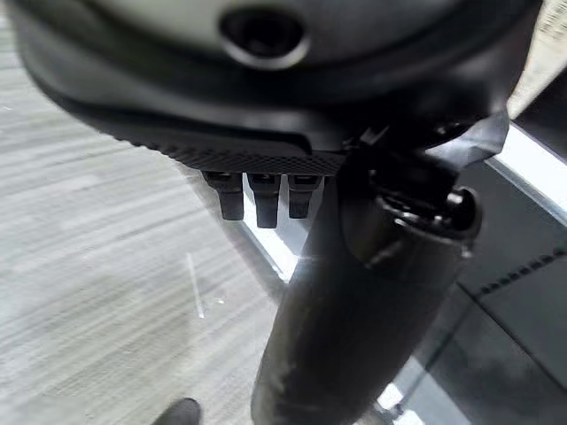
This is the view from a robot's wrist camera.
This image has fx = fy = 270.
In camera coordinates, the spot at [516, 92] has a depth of 24 centimeters.
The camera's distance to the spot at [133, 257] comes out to 59 centimeters.
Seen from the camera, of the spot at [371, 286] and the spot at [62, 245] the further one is the spot at [62, 245].
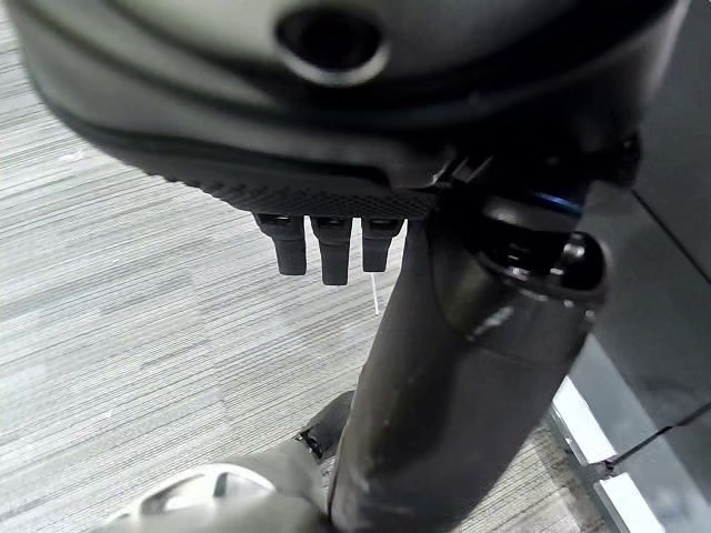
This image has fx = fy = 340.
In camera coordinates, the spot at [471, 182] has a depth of 6 centimeters.
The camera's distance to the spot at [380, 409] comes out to 8 centimeters.
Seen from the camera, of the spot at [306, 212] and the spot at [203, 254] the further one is the spot at [203, 254].
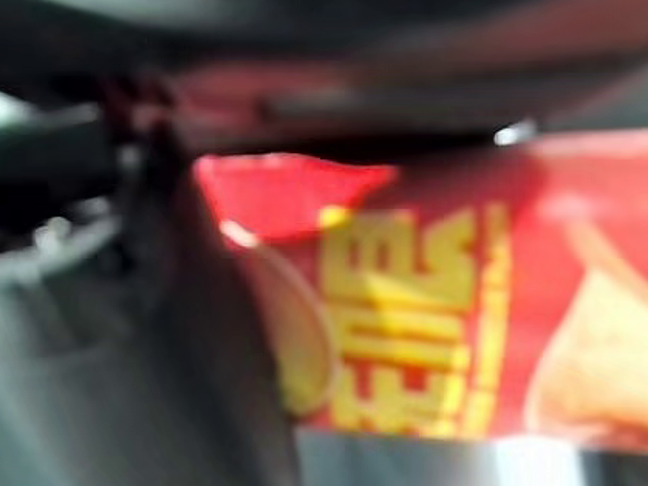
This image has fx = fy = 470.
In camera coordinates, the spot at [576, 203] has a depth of 8 centimeters.
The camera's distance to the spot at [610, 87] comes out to 6 centimeters.
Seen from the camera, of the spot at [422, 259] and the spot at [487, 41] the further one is the spot at [422, 259].
